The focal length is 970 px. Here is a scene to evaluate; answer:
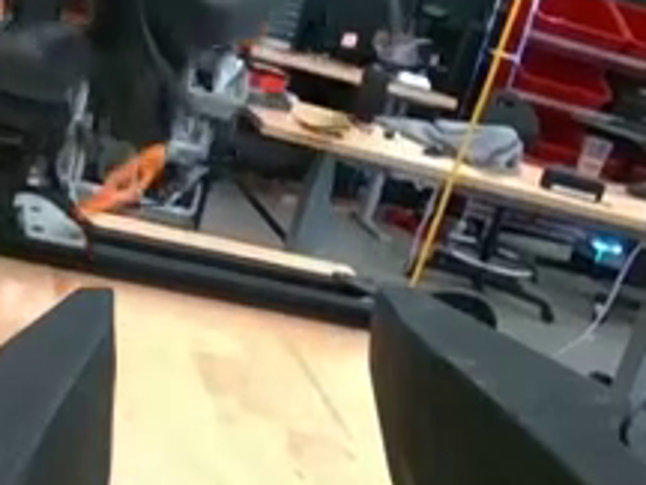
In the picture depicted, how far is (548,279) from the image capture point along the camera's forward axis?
15.680 ft

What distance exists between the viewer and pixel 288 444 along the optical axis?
0.59 m

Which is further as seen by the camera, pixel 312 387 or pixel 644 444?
pixel 312 387

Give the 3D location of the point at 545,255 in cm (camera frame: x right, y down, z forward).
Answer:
(102.5, 5.2, 488.0)

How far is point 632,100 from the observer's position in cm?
538.3

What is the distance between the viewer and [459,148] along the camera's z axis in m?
2.73

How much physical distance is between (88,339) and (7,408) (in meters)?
0.02

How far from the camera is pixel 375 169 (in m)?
2.50

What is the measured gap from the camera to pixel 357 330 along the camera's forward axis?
0.83m

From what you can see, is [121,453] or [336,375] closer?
[121,453]

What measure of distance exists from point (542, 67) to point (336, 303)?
15.256 feet

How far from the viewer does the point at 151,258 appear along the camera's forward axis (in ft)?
2.58

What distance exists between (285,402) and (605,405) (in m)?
0.57

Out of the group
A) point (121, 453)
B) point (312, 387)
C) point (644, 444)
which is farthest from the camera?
point (312, 387)

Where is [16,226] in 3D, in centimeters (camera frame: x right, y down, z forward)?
(-24.5, -1.2, 74.7)

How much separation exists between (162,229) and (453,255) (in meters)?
3.50

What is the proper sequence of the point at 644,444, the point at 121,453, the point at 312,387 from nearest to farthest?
the point at 644,444, the point at 121,453, the point at 312,387

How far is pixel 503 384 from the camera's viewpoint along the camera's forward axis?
0.277 ft

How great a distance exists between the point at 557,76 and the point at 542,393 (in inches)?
212.36

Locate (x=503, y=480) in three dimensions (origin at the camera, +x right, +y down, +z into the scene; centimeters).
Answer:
(1.3, 1.8, 8.0)

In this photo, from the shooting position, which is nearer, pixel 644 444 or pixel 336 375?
pixel 644 444

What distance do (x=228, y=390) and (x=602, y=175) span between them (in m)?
2.62

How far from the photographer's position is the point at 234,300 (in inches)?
31.34
